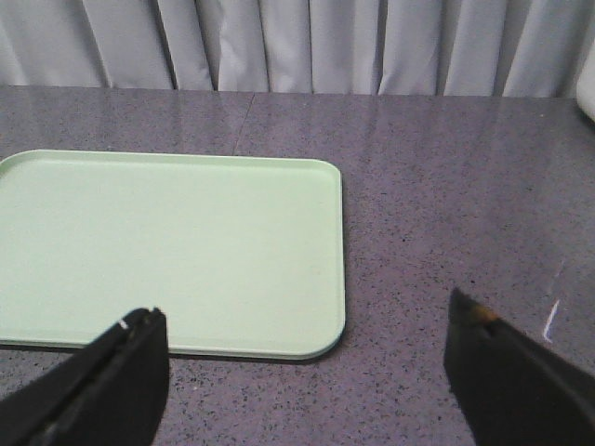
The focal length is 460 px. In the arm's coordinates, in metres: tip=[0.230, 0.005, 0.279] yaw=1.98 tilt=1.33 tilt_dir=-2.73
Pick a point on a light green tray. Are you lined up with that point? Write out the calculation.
Light green tray: pixel (226, 242)
Where the gripper would land if it went straight down: below the picture
Offset right in the picture ≈ -0.071 m
Offset up in the picture ≈ 0.250 m
Picture right, in the arm's axes = (cos(yaw), sin(yaw)) = (cos(1.98), sin(1.98)) = (-0.398, 0.917)
Picture up, in the arm's axes = (-sin(yaw), cos(yaw)) = (-0.917, -0.398)
Move = offset right * picture right + offset up * picture up = -0.071 * (-0.398, 0.917) + 0.250 * (-0.917, -0.398) = (-0.201, -0.165) m
New position = tip + move = (0.230, 0.005) + (-0.201, -0.165) = (0.029, -0.160) m
Distance to move = sqrt((-0.201)^2 + (-0.165)^2) = 0.260 m
Lined up (within 0.02 m)? 0.260 >= 0.02, so no
